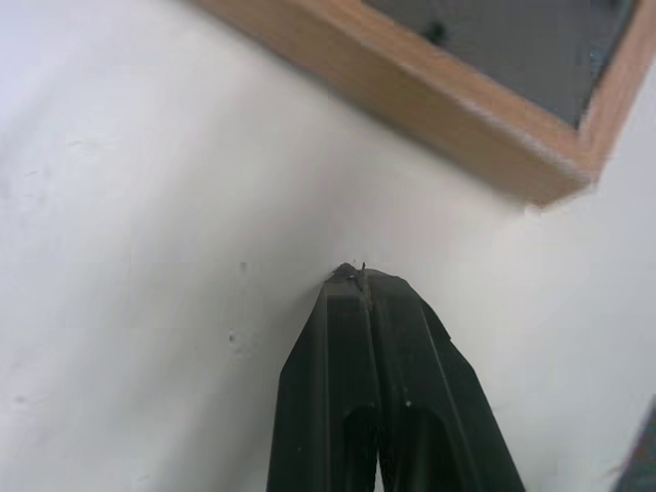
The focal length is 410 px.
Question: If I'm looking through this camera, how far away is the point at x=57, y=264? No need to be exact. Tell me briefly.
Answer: That's 0.10m.

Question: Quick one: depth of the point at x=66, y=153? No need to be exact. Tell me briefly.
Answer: Around 0.10m.

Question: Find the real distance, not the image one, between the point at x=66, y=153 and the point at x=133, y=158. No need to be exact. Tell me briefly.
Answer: It comes to 0.02m.

